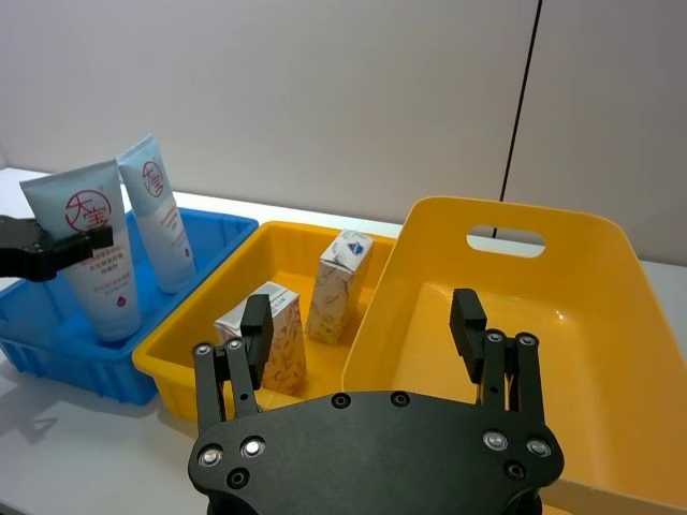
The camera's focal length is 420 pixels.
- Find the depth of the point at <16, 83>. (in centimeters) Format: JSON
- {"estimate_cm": 69.7}
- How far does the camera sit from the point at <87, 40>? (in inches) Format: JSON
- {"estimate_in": 23.8}
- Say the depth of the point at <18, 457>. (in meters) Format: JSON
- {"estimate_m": 0.334}
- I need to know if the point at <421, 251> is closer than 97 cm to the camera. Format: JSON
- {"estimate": true}
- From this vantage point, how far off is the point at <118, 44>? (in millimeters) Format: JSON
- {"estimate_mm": 593}
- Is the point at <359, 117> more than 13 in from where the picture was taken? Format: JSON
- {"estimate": true}
